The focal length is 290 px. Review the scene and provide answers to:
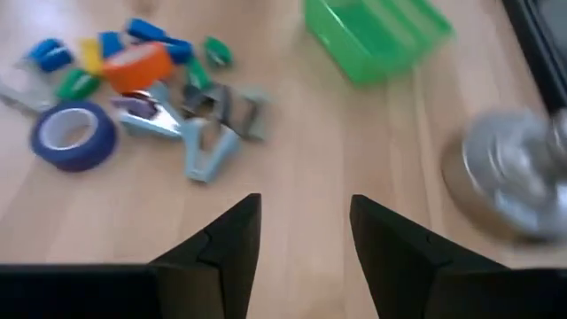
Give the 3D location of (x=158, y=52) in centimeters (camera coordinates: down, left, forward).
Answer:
(-10.1, 11.7, 26.8)

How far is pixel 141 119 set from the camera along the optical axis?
0.256 metres

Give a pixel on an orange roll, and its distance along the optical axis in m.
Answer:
(137, 66), 0.257 m

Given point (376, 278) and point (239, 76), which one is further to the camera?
point (239, 76)

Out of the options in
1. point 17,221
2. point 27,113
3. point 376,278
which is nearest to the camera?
point 376,278

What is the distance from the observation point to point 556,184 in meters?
0.233

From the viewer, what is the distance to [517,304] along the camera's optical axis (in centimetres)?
4.0

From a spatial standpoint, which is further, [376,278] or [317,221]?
[317,221]

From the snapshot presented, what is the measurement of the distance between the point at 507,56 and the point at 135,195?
1.525ft

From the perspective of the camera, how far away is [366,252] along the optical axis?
90 millimetres

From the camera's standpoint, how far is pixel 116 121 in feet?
0.913

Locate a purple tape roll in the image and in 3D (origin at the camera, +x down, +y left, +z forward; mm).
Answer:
(73, 133), at (-25, 193, 263)

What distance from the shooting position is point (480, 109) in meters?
0.323

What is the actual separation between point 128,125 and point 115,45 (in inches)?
4.17

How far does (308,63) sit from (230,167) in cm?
15.8

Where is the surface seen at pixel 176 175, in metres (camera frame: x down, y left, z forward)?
(0.013, 0.096, 0.260)

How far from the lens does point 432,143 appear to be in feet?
0.975

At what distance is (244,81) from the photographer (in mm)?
315

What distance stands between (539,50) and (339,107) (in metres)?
0.281
